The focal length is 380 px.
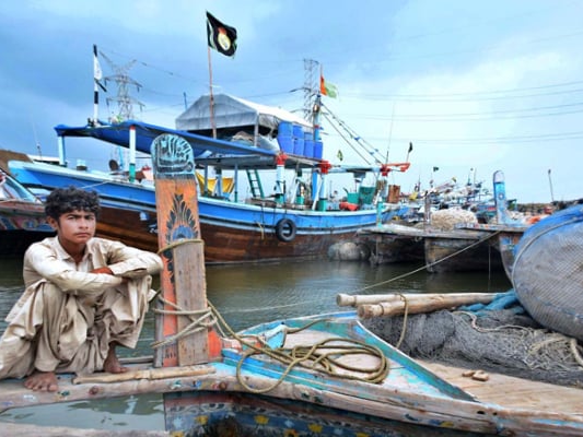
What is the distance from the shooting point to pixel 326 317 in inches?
143

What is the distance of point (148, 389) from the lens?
7.30ft

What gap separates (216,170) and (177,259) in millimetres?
13190

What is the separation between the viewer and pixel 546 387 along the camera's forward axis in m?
2.41

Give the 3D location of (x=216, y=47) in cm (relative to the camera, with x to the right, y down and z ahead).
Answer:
(-237, -539, 1206)

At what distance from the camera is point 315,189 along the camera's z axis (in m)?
15.9

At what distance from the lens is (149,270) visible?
2.18 meters

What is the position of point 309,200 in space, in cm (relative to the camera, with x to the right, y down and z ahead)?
(80, -83, 1751)

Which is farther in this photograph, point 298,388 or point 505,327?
point 505,327

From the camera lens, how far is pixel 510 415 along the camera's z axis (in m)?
1.97

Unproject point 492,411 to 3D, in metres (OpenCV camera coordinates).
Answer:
(1.04, 1.00, 1.98)

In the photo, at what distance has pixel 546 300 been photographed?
2760 millimetres

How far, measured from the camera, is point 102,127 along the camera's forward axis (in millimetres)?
10436

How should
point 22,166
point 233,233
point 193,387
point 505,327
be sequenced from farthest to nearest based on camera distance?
point 233,233 > point 22,166 > point 505,327 > point 193,387

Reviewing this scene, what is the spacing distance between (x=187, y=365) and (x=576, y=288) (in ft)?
8.60

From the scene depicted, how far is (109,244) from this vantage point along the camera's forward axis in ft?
7.73

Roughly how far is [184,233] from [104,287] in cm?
68

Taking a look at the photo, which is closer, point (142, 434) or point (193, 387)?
point (142, 434)

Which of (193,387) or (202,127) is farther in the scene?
(202,127)

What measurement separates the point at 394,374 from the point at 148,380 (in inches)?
60.7

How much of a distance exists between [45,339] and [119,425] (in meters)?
1.66

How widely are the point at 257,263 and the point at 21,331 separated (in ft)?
39.0

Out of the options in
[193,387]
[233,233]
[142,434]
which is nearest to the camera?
[142,434]
